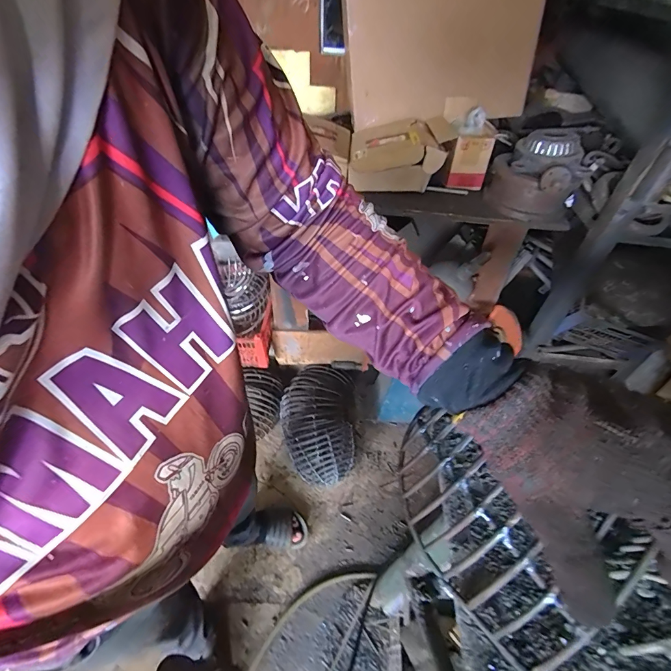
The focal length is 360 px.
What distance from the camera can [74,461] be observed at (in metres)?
0.204

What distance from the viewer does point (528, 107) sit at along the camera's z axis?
5.028 feet

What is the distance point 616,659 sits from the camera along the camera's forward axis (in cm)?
26.6

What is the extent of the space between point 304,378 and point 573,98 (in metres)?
1.431

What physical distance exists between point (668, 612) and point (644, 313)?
1058mm

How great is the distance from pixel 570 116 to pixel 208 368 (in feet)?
5.541

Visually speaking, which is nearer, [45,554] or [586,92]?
[45,554]

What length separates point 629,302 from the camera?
110.7cm

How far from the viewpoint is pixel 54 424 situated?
0.640 feet

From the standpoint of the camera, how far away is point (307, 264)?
282mm

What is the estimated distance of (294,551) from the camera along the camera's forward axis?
1083mm

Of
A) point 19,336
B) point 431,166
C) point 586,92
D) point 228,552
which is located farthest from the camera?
point 586,92

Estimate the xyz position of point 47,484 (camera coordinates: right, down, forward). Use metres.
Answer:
(-0.155, 0.080, 0.197)

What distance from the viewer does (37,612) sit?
20.6 cm

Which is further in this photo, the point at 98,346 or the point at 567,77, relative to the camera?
the point at 567,77

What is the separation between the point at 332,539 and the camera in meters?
1.112

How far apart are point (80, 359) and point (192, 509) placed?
0.132 m

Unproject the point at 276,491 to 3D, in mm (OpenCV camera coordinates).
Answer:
(-194, 511, 1191)

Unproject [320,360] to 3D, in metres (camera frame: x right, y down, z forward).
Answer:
(-0.060, 0.098, 1.427)

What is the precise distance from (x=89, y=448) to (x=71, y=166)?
0.152 meters

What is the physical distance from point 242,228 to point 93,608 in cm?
26.9

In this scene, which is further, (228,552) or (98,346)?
(228,552)

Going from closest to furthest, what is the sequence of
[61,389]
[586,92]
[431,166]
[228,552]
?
1. [61,389]
2. [431,166]
3. [228,552]
4. [586,92]
